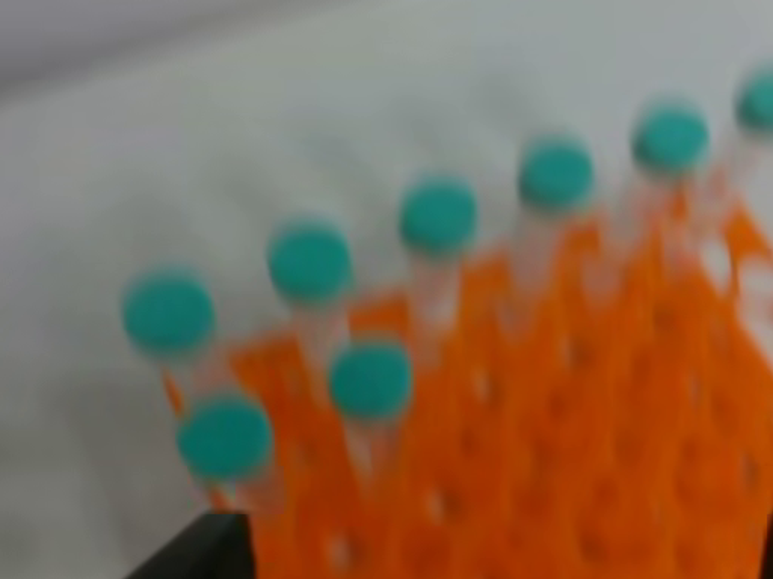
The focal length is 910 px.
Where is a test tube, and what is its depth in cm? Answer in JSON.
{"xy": [372, 376], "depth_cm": 25.6}
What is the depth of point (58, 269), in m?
0.342
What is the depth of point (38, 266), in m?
0.342
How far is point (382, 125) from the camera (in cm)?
38.4
